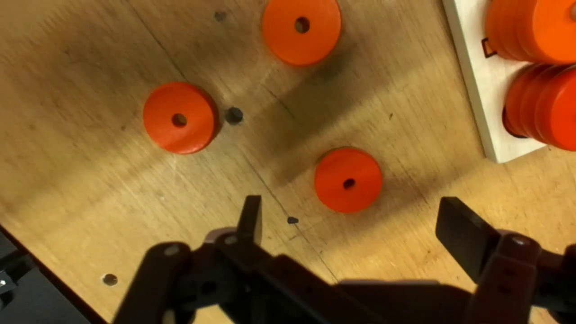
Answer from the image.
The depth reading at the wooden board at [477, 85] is 160 mm.
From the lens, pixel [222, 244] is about 113 mm away.
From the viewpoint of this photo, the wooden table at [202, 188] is 187 mm away.
